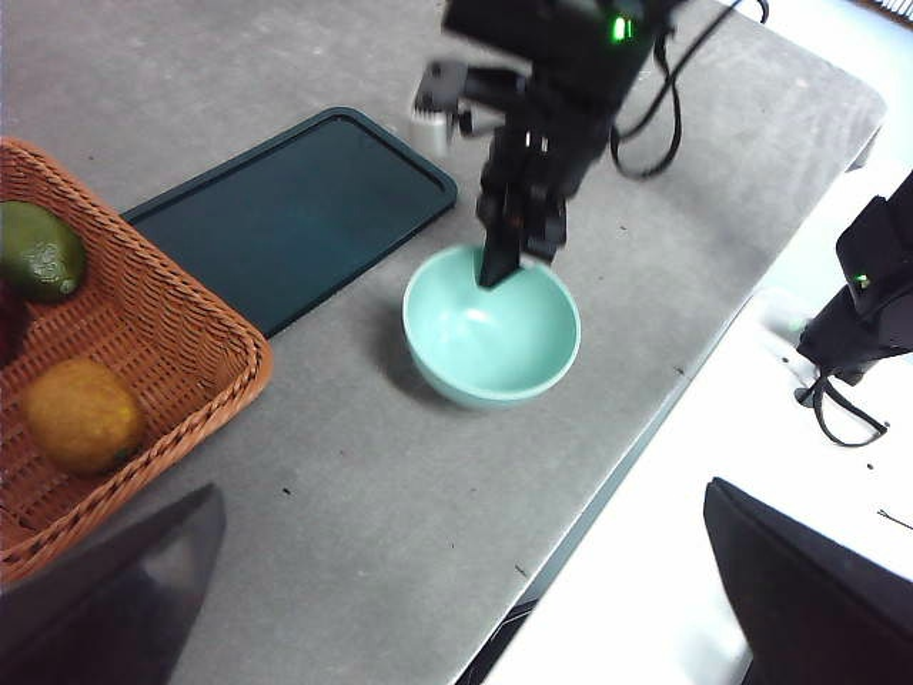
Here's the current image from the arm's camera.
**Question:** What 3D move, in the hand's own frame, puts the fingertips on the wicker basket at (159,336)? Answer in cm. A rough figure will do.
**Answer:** The gripper should go 21 centimetres left, 8 centimetres down and 31 centimetres forward.

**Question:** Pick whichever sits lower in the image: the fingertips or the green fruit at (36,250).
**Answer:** The fingertips are lower in the image.

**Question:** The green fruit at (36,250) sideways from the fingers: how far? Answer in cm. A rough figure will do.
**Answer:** About 28 centimetres left, I think.

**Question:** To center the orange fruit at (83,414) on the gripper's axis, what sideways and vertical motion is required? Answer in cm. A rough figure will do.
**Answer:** Go 22 centimetres left and 9 centimetres down.

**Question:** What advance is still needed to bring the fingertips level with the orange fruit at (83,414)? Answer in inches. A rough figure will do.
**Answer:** About 9 inches, forward only.

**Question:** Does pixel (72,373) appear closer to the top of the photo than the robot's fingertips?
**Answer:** Yes.

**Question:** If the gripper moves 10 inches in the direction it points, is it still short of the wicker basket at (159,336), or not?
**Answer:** Yes

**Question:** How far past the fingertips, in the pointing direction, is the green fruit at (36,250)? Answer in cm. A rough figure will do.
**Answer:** It's 31 centimetres.

